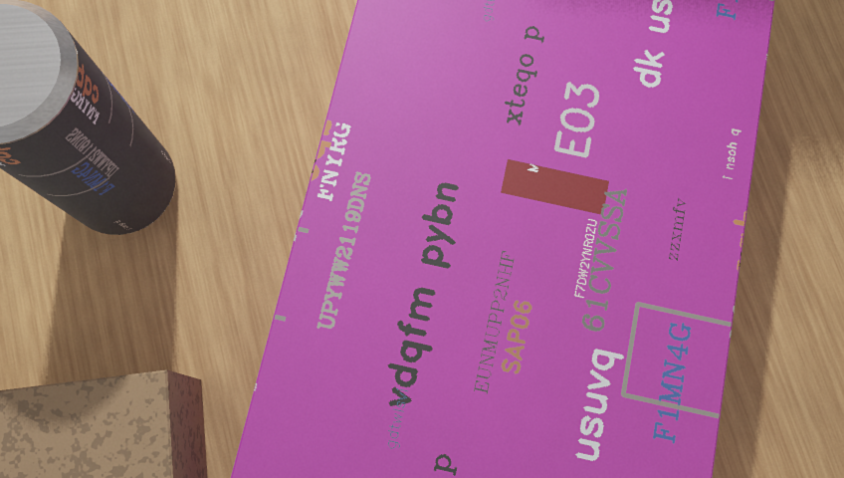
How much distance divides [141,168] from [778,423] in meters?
0.311

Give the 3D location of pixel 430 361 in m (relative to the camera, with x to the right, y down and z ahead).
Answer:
(0.003, 0.050, 0.333)

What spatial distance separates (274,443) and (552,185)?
0.156 m

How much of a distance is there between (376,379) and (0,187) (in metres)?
0.217

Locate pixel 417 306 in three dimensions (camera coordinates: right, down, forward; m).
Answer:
(-0.002, 0.027, 0.338)

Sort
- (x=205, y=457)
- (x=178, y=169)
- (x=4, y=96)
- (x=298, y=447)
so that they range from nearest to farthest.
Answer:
(x=4, y=96), (x=298, y=447), (x=205, y=457), (x=178, y=169)

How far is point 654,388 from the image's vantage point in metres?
0.332

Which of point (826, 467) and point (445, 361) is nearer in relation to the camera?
point (445, 361)

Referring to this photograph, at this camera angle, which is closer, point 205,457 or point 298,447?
point 298,447

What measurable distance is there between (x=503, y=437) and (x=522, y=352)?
3.5cm

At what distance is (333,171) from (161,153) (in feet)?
0.290

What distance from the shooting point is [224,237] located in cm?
40.0

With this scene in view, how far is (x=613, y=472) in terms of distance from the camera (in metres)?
0.324

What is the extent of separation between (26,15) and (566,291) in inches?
8.87

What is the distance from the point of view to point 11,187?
15.89 inches

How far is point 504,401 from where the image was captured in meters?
0.330

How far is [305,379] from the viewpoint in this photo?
330 mm

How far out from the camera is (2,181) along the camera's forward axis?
0.404 m

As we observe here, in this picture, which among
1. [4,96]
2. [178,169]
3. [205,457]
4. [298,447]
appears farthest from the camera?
[178,169]

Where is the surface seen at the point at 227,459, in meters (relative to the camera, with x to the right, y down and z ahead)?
(-0.089, 0.100, 0.376)

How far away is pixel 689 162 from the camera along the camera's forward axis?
35.5cm

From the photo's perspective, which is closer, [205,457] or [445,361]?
[445,361]

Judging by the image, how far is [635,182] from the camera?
353 millimetres
